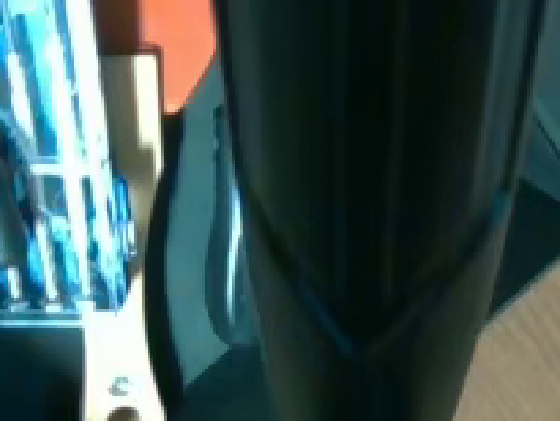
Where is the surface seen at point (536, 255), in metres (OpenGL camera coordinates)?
(0.068, -0.012, -0.228)

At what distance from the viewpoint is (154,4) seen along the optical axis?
9.42 inches

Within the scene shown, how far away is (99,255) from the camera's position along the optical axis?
0.792 feet

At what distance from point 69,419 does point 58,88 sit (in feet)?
0.375

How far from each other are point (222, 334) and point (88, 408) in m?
0.046

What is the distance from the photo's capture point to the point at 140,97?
0.239 metres

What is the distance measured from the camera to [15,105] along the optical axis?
0.734 ft

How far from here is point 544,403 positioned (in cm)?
34.9

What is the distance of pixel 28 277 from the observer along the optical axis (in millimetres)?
242

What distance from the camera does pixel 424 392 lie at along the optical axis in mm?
66

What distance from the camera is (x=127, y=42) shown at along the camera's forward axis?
241mm

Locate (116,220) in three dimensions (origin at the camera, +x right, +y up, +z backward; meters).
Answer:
(-0.042, -0.003, -0.239)

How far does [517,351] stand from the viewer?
13.21 inches

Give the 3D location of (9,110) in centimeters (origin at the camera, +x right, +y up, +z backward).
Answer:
(-6.5, 2.4, -22.4)
